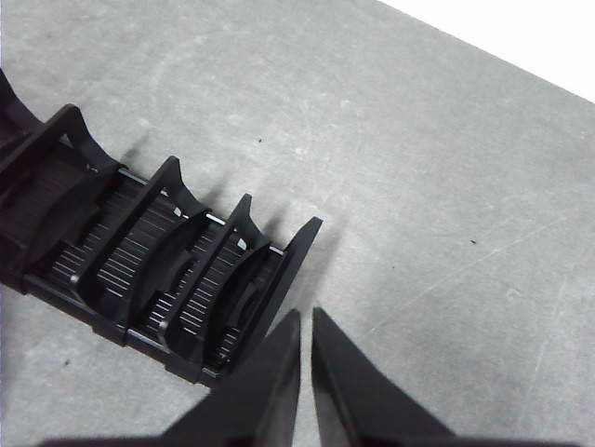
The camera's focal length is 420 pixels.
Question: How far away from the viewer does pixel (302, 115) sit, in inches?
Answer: About 16.6 inches from the camera.

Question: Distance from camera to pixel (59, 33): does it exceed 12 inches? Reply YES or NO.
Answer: YES

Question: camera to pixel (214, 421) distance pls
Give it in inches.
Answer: Maybe 2.8 inches.

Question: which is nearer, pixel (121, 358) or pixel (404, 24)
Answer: The closer one is pixel (121, 358).

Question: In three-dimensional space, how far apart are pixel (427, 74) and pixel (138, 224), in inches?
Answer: It comes to 14.5 inches.

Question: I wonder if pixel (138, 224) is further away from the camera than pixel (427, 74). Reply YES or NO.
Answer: NO

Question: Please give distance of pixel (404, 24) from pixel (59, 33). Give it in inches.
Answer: Somewhere around 15.4 inches.

